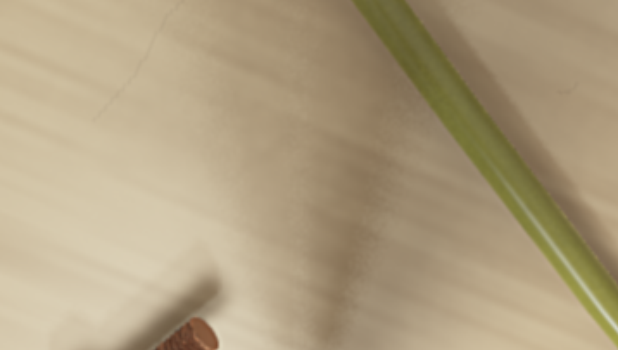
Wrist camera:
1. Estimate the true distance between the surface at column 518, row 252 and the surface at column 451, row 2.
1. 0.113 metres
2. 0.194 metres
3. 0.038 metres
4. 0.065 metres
3
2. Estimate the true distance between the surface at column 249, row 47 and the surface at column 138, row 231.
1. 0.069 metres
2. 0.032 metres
2
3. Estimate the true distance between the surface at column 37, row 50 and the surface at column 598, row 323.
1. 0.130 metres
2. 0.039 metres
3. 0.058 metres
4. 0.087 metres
4
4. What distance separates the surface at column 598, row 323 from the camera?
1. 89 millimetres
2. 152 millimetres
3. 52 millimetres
2
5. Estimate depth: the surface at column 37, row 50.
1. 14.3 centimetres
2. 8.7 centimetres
1
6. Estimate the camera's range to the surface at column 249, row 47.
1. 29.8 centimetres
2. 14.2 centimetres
2
